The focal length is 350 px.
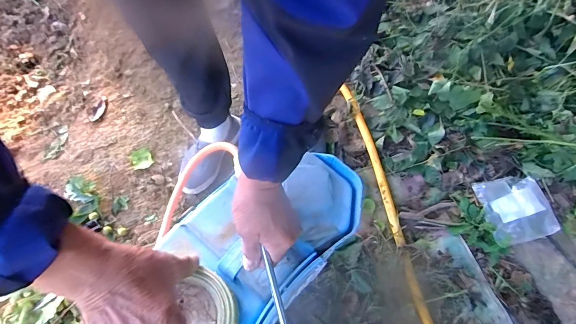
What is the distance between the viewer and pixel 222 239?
1.608 feet

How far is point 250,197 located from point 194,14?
0.53 meters

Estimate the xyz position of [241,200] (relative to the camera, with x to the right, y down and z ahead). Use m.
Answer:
(-0.051, 0.043, 0.399)

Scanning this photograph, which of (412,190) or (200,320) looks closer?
(200,320)

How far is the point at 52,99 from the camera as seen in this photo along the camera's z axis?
1291mm

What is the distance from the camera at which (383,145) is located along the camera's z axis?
1042 mm

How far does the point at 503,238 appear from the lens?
0.86 m

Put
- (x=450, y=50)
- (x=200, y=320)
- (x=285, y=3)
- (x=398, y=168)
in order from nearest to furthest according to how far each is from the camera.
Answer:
(x=285, y=3)
(x=200, y=320)
(x=398, y=168)
(x=450, y=50)

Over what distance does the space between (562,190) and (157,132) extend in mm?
1191

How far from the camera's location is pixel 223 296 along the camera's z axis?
0.42 m

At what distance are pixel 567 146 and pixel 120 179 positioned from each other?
1.25 meters

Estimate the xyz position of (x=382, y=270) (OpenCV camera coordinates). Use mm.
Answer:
(248, 284, 877)

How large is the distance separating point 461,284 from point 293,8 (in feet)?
2.75

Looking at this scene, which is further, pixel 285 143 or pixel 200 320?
pixel 200 320

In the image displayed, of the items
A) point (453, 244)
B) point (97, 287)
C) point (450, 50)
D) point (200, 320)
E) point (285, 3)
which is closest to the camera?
point (285, 3)

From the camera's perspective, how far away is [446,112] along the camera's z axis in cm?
106.8

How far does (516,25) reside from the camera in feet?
3.54

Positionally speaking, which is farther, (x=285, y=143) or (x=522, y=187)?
(x=522, y=187)

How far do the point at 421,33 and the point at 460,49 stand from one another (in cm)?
14.1

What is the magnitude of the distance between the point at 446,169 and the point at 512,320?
0.42 m

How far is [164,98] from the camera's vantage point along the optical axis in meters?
1.15

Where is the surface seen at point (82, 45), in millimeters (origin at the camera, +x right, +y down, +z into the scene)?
(-747, -426, 1359)

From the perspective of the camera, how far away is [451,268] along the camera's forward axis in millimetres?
869
